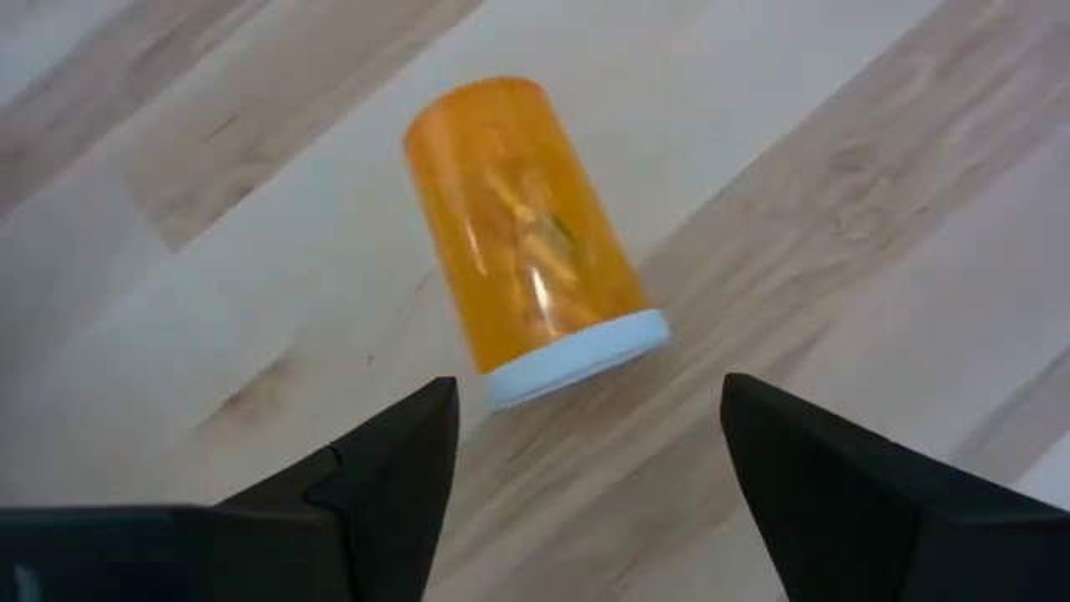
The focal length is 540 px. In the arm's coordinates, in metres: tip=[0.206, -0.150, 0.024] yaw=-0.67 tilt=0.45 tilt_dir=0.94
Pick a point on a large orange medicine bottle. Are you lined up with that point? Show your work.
Large orange medicine bottle: at (527, 234)
Where the gripper would land: (580, 390)
Error right in the image ≈ -0.012 m
Error up in the image ≈ 0.033 m
Image right, in the arm's axes = (cos(yaw), sin(yaw)) = (cos(-0.67), sin(-0.67)) = (0.784, -0.621)
Image up, in the arm's axes = (-sin(yaw), cos(yaw)) = (0.621, 0.784)
Move = error right * image right + error up * image up = -0.012 * (0.784, -0.621) + 0.033 * (0.621, 0.784) = (0.011, 0.033) m
Goal = tip + move = (0.206, -0.150) + (0.011, 0.033) = (0.217, -0.117) m
Distance to move = sqrt(0.011^2 + 0.033^2) = 0.035 m
Lined up (within 0.02 m)? 0.035 >= 0.02, so no
